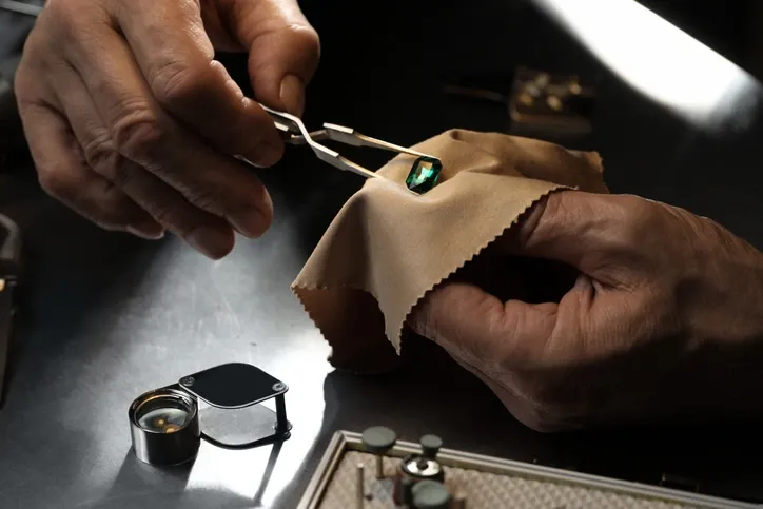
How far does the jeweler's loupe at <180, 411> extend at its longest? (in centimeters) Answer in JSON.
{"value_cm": 6.7}

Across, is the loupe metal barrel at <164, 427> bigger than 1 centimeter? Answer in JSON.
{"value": true}

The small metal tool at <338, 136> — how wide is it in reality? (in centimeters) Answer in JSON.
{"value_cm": 1.7}

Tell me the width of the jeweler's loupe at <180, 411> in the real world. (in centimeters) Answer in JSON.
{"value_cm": 2.9}

